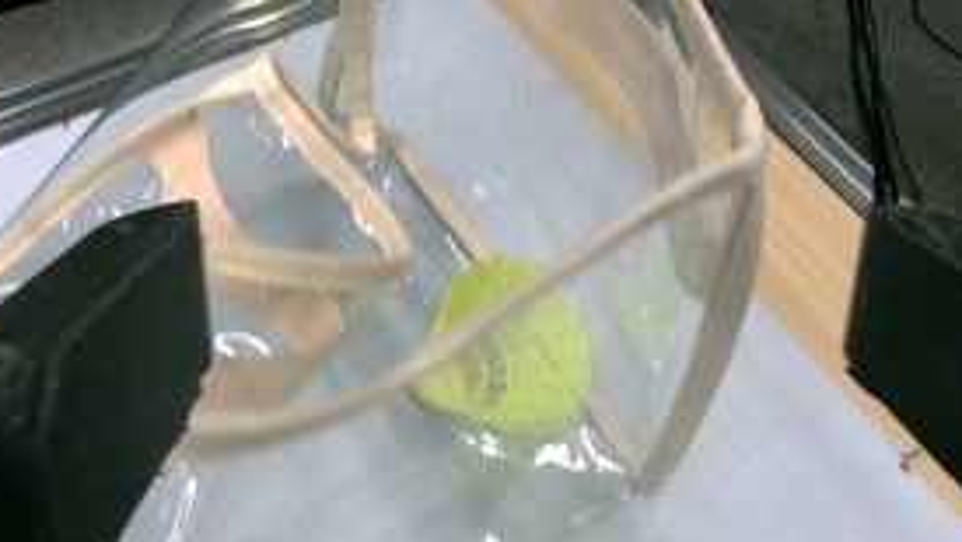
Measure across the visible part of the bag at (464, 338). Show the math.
Real span ≈ 26.2 cm
Endpoints: (145, 65), (647, 495)
Span in pixels = √((647 - 145)² + (495 - 65)²) = 661 px
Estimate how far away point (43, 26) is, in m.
1.171
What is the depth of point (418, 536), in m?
0.298
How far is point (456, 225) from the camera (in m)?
0.376
